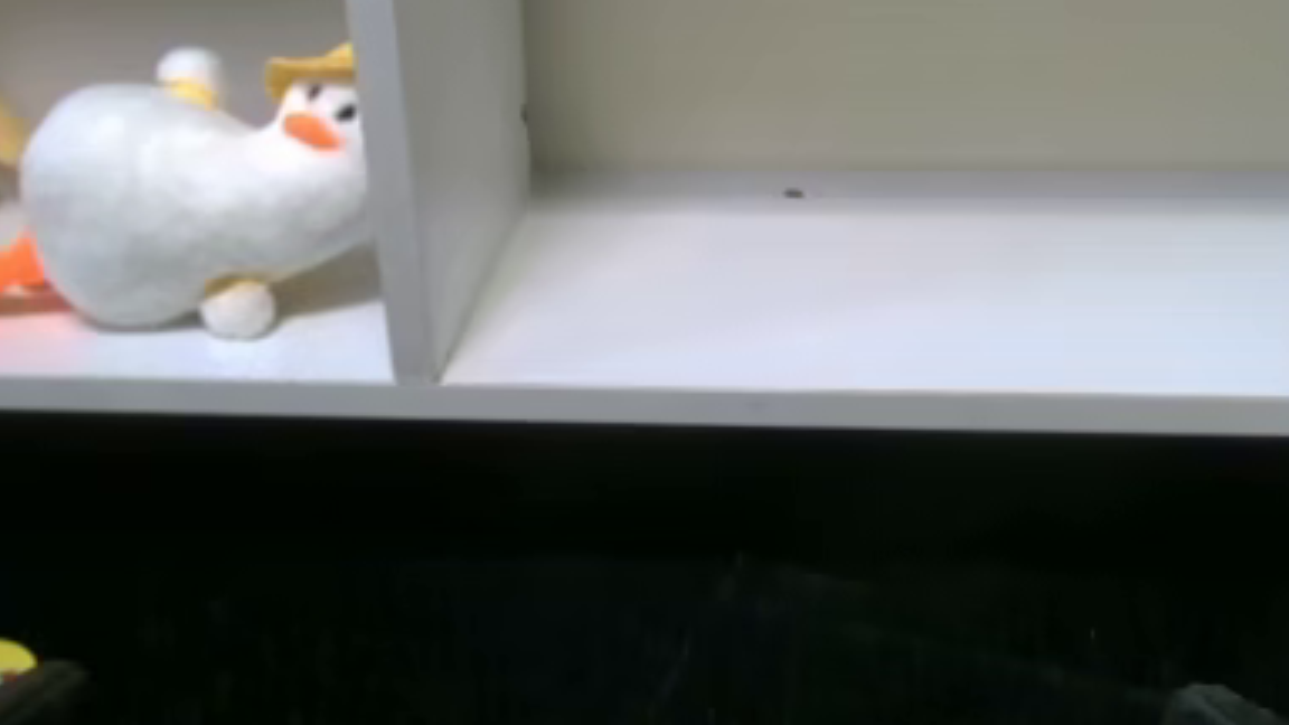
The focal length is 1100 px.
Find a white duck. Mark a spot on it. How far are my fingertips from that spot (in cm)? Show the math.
Where the fingertips would meet: at (632, 694), depth ≈ 9.9 cm
White duck: at (189, 206), depth ≈ 33.4 cm
Forward = object depth - fingertip depth = 33.4 - 9.9 = 23.5 cm
Right of the fingertips ≈ -13.4 cm
Down from the fingertips ≈ -7.6 cm
Straight-line distance = sqrt(forward^2 + right^2 + down^2) = sqrt(23.5^2 + (-13.4)^2 + (-7.6)^2) = 28.1 cm
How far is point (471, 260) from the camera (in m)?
0.361
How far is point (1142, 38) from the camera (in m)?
0.442
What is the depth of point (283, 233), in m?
0.341
